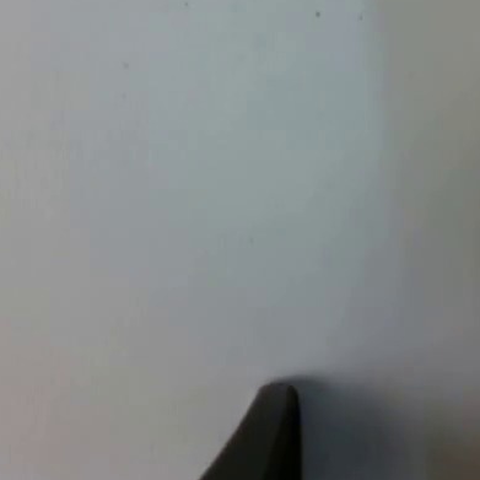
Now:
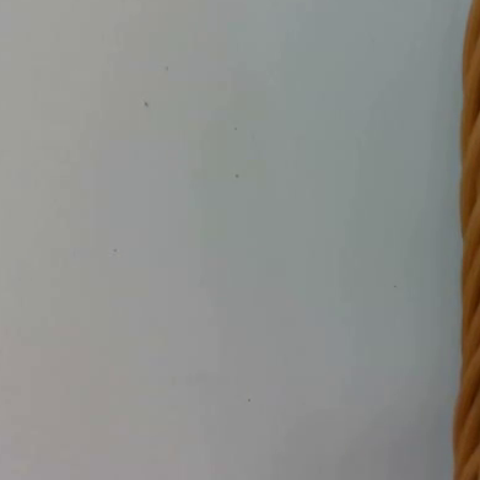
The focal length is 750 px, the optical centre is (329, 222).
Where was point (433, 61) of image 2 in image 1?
out of view
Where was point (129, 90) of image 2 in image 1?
out of view
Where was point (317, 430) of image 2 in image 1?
[96, 378]
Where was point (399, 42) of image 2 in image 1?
out of view
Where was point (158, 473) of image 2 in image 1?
out of view
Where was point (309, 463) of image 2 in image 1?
[79, 453]
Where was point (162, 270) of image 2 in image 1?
out of view
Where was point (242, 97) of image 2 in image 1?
out of view
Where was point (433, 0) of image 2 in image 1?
out of view
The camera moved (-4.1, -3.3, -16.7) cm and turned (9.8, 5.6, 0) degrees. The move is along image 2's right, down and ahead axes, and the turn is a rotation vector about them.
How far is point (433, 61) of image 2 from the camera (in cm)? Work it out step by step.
Same point in image 1: out of view, so can't triangulate
Depth by eye ≈ 29.5 cm
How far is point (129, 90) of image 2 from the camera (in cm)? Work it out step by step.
Same point in image 1: out of view, so can't triangulate
Depth by eye ≈ 23.2 cm
